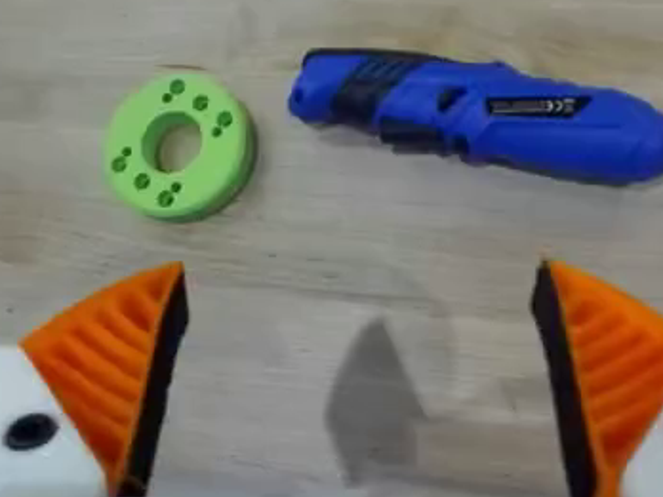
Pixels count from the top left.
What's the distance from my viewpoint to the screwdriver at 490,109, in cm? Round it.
It's roughly 35 cm from the lens.
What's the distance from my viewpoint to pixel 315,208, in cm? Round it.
It's roughly 40 cm from the lens.
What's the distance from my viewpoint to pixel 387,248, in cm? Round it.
It's roughly 39 cm from the lens.
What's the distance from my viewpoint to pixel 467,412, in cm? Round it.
It's roughly 36 cm from the lens.
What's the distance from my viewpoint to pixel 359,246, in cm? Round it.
It's roughly 40 cm from the lens.
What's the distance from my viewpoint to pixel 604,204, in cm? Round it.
It's roughly 37 cm from the lens.
